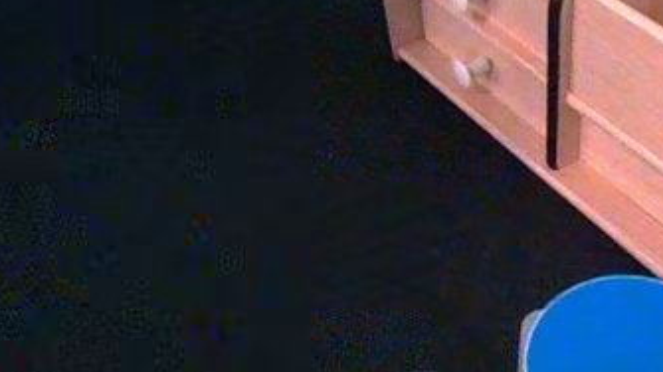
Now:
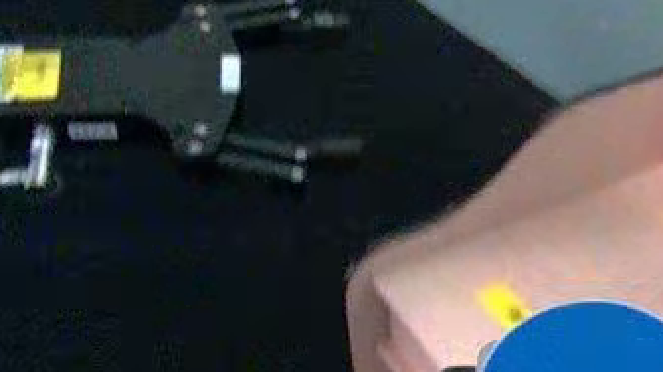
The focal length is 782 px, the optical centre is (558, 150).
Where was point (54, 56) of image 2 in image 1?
out of view
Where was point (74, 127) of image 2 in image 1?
out of view
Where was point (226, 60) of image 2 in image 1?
out of view
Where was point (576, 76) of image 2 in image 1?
out of view
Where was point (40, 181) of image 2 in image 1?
out of view
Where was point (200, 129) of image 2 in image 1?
out of view
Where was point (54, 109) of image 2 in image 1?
out of view
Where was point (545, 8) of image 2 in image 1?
out of view
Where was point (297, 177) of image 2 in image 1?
out of view
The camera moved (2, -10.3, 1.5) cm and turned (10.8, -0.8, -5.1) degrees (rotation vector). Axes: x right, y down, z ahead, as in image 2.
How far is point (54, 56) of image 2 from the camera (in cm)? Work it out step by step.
In image 1: out of view, so can't triangulate
Estimated depth ≈ 33.2 cm
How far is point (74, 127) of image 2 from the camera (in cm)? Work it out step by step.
In image 1: out of view, so can't triangulate
Estimated depth ≈ 32.4 cm
